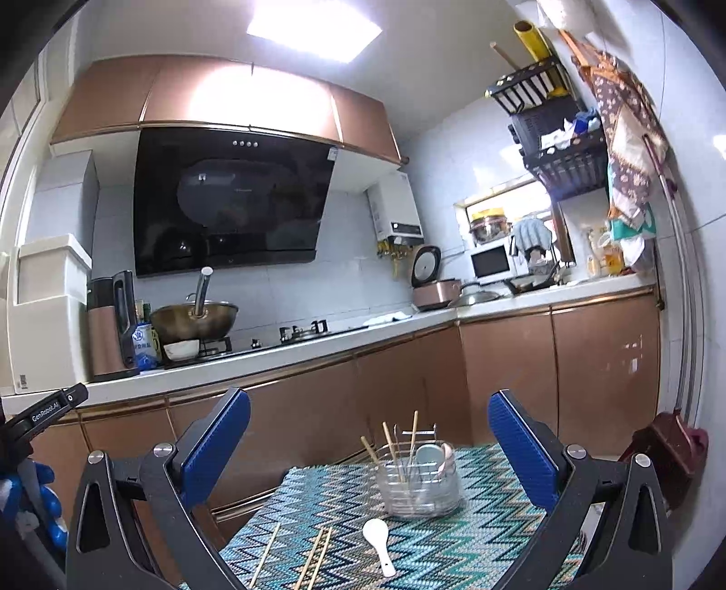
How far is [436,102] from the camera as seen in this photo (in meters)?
1.497

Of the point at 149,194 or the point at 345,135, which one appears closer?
the point at 149,194

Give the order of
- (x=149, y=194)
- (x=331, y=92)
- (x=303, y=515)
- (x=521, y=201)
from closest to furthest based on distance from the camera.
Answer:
1. (x=303, y=515)
2. (x=149, y=194)
3. (x=331, y=92)
4. (x=521, y=201)

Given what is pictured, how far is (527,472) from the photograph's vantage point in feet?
0.242

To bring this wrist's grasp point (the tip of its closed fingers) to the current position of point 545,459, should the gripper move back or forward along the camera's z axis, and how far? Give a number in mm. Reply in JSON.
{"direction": "back", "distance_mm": 64}

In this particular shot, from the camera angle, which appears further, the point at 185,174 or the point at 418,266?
the point at 418,266

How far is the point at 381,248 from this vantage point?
175.2 cm

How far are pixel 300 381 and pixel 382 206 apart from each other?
130.4cm

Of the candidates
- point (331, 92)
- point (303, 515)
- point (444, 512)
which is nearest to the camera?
point (444, 512)

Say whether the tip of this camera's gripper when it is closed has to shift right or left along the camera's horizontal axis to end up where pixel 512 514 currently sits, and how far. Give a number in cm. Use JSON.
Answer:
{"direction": "right", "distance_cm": 24.1}

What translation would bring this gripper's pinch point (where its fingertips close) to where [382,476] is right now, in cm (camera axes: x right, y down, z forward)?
(2.2, 25.2, 29.3)

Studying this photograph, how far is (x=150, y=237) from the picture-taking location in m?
0.803

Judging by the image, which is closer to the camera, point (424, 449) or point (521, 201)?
point (424, 449)

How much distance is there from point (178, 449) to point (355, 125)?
154.6 cm

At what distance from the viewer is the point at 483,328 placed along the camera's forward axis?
114.7cm

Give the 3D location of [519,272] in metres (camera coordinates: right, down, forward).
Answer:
(0.866, -0.210, 1.441)

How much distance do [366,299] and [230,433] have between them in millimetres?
1567

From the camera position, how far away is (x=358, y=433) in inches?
32.37

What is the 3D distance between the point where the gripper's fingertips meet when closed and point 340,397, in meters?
0.716

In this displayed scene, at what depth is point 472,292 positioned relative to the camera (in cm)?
132.7

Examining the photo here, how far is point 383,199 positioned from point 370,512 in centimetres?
164.8

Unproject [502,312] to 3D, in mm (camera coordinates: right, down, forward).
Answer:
(550, 13, 1068)

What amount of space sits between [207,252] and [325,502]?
102.2cm

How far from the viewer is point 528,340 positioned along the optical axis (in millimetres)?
991

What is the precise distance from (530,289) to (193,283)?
160.5cm

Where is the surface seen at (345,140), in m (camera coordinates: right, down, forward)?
(-0.115, -0.822, 1.182)

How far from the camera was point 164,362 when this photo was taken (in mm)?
756
